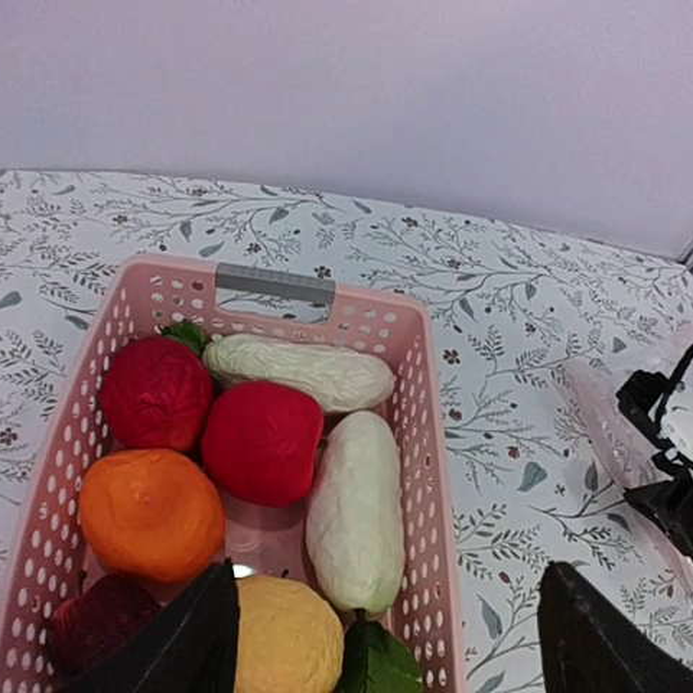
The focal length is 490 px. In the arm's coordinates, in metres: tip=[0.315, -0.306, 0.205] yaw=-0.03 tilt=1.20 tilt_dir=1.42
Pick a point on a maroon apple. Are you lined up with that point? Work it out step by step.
Maroon apple: at (93, 624)
Spot straight below the gripper: (304, 648)
Offset right in the picture ≈ -0.095 m
Offset up in the picture ≈ -0.007 m (measured parallel to the ground, though from here the point appears above the landing spot)
Picture right, in the arm's axes = (cos(yaw), sin(yaw)) = (cos(-0.03), sin(-0.03)) = (1.000, -0.030)
Picture up, in the arm's axes = (-sin(yaw), cos(yaw)) = (0.030, 1.000)
Move = offset right × picture right + offset up × picture up = -0.095 × (1.000, -0.030) + (-0.007) × (0.030, 1.000) = (-0.095, -0.004) m
New position = tip + move = (0.315, -0.306) + (-0.095, -0.004) = (0.220, -0.310) m
Length of the move = √((-0.095)² + (-0.004)²) = 0.095 m
Lined up (within 0.02 m)? 0.095 ≥ 0.02, so no
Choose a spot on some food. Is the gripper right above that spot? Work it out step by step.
Food: at (153, 519)
Spot straight below the gripper: (304, 648)
Offset right in the picture ≈ -0.080 m
Offset up in the picture ≈ 0.055 m
Picture right, in the arm's axes = (cos(yaw), sin(yaw)) = (cos(-0.03), sin(-0.03)) = (1.000, -0.030)
Picture up, in the arm's axes = (-sin(yaw), cos(yaw)) = (0.030, 1.000)
Move = offset right × picture right + offset up × picture up = -0.080 × (1.000, -0.030) + 0.055 × (0.030, 1.000) = (-0.078, 0.057) m
New position = tip + move = (0.315, -0.306) + (-0.078, 0.057) = (0.237, -0.249) m
Length of the move = √((-0.078)² + 0.057²) = 0.097 m
Lined up (within 0.02 m)? 0.097 ≥ 0.02, so no
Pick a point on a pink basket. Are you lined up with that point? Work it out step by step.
Pink basket: at (156, 288)
Spot straight below the gripper: (304, 648)
Offset right in the picture ≈ -0.122 m
Offset up in the picture ≈ 0.206 m
Picture right, in the arm's axes = (cos(yaw), sin(yaw)) = (cos(-0.03), sin(-0.03)) = (1.000, -0.030)
Picture up, in the arm's axes = (-sin(yaw), cos(yaw)) = (0.030, 1.000)
Move = offset right × picture right + offset up × picture up = -0.122 × (1.000, -0.030) + 0.206 × (0.030, 1.000) = (-0.116, 0.210) m
New position = tip + move = (0.315, -0.306) + (-0.116, 0.210) = (0.199, -0.096) m
Length of the move = √((-0.116)² + 0.210²) = 0.240 m
Lined up (within 0.02 m)? 0.240 ≥ 0.02, so no
